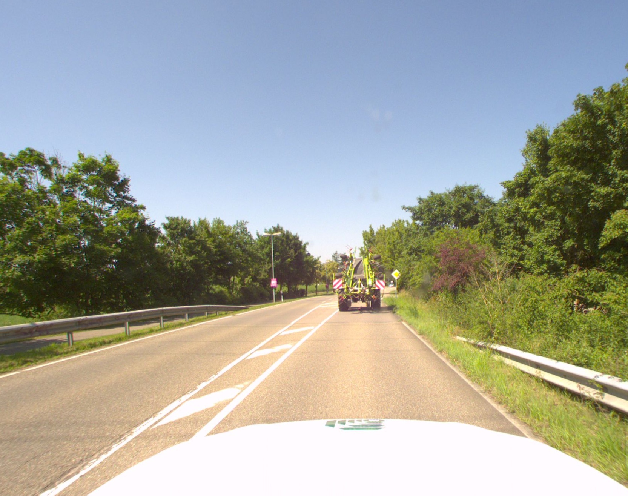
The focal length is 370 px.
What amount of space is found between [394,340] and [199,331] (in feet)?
22.2

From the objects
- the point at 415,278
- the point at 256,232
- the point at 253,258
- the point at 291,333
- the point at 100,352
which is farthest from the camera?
the point at 256,232

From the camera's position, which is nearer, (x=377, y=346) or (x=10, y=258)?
(x=377, y=346)

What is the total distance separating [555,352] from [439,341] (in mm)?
3673

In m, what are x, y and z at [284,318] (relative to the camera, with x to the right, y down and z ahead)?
(-1.21, 3.12, 16.27)

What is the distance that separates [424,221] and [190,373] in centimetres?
2369

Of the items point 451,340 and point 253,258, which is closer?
point 451,340

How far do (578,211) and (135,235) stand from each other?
21.4m

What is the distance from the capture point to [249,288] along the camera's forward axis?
140 ft

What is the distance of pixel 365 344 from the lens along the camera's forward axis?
864cm

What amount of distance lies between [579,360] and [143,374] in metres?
6.65

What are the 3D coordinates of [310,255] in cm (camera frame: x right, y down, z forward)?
(-26, 150, 6682)

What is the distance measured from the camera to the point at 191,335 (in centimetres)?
1138

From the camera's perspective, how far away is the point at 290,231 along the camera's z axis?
56843mm

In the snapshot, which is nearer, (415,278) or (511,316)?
(511,316)

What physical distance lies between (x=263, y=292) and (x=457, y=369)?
134 ft

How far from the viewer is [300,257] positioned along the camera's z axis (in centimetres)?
5912

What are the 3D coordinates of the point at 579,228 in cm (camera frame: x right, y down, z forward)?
(1015, -77, 1311)

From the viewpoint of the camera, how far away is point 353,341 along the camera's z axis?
918 cm

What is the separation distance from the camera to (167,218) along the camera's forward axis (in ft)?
99.2

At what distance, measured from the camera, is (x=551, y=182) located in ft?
31.4

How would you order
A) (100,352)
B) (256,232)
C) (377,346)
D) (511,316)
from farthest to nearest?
(256,232) → (100,352) → (377,346) → (511,316)

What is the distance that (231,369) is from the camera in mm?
6672
